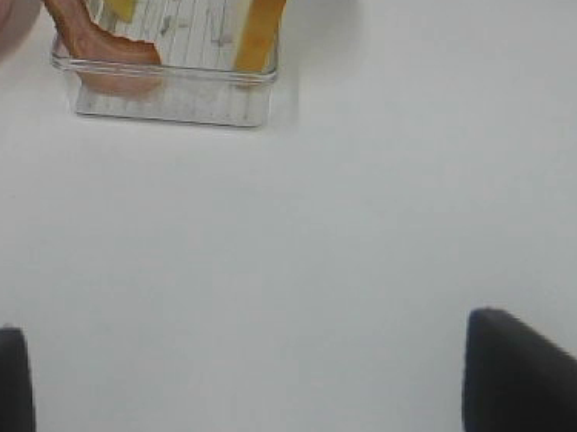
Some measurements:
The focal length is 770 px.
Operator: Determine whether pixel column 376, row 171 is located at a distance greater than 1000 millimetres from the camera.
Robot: No
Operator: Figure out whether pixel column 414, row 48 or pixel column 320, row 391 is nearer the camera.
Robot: Pixel column 320, row 391
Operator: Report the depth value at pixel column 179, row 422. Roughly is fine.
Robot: Approx. 361 millimetres
